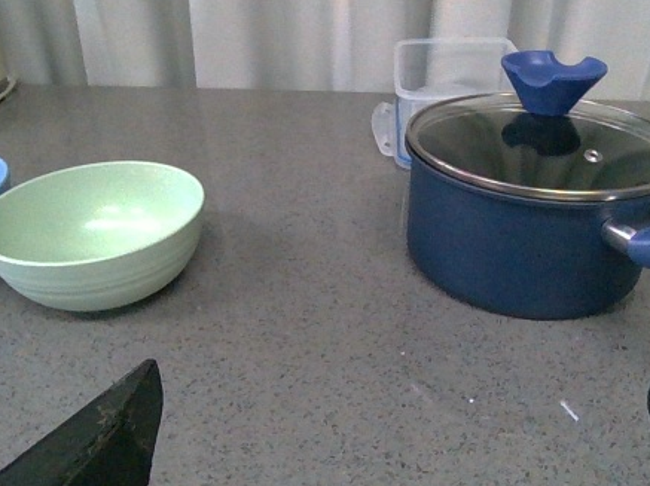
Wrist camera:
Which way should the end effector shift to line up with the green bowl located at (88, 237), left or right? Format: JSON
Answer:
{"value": "left"}
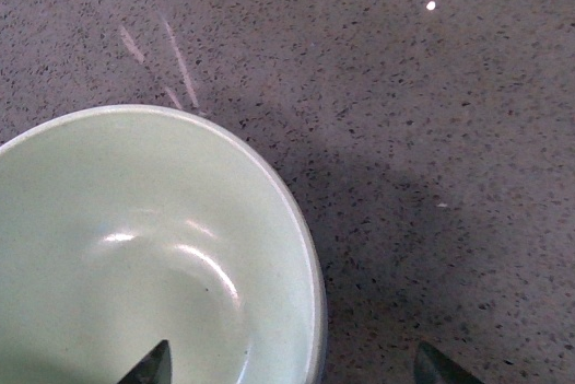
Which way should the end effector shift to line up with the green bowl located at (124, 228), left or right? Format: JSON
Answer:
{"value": "left"}
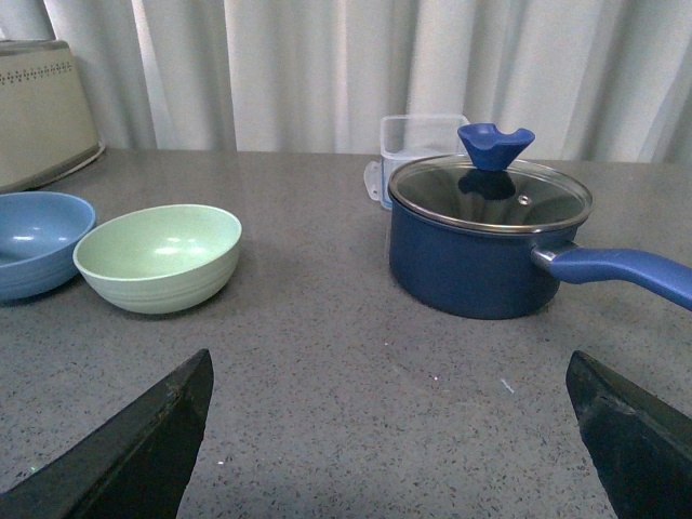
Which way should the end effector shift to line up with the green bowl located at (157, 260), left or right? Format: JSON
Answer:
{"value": "left"}
